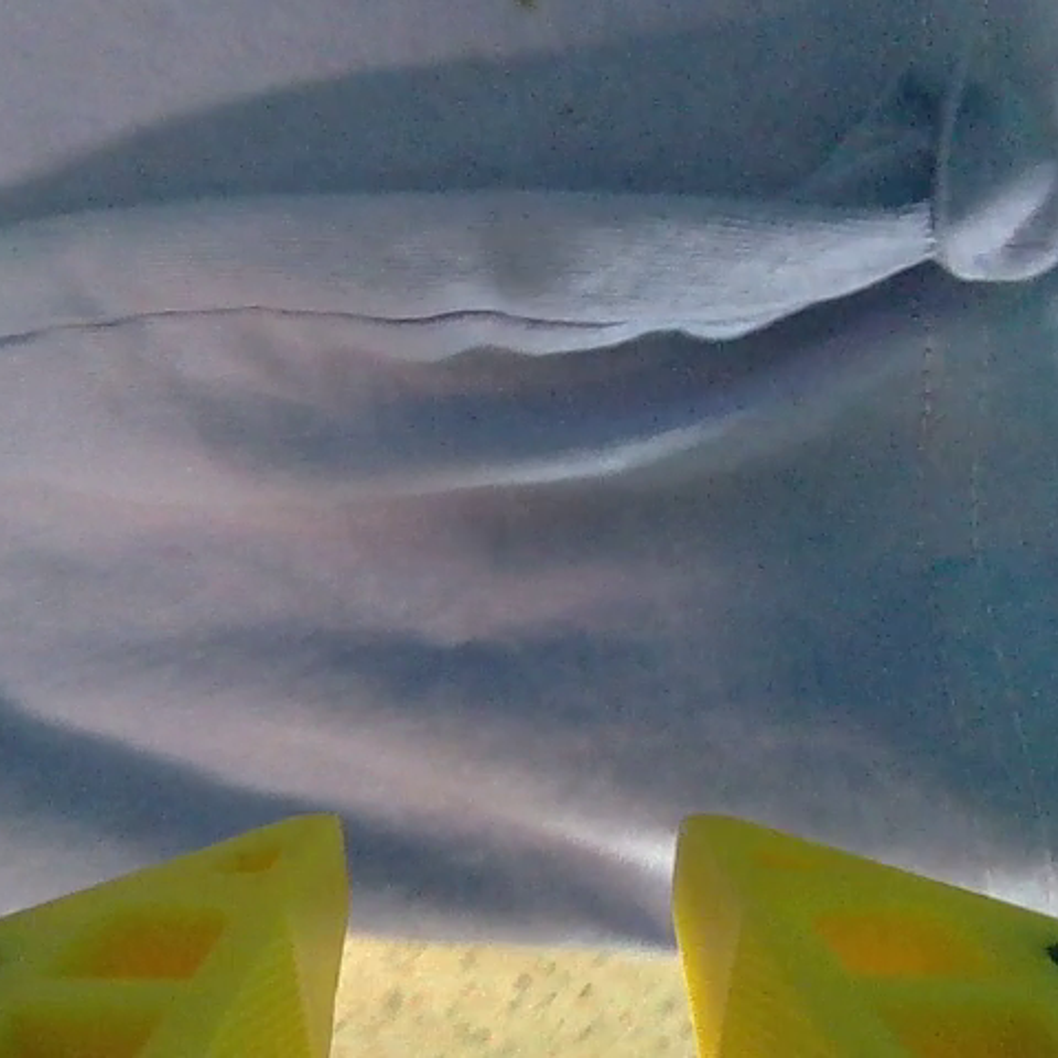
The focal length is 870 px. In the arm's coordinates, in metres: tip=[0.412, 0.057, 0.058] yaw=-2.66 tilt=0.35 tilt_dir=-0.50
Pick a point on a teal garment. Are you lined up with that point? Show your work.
Teal garment: at (505, 435)
Where the gripper would land: (563, 713)
Error right in the image ≈ -0.009 m
Error up in the image ≈ 0.044 m
Image right, in the arm's axes = (cos(yaw), sin(yaw)) = (cos(-2.66), sin(-2.66)) = (-0.886, -0.463)
Image up, in the arm's axes = (-sin(yaw), cos(yaw)) = (0.463, -0.886)
Move = error right × image right + error up × image up = -0.009 × (-0.886, -0.463) + 0.044 × (0.463, -0.886) = (0.028, -0.035) m
New position = tip + move = (0.412, 0.057) + (0.028, -0.035) = (0.440, 0.022) m
Distance to move = √(0.028² + (-0.035)²) = 0.045 m
Lined up (within 0.02 m)? 0.045 ≥ 0.02, so no
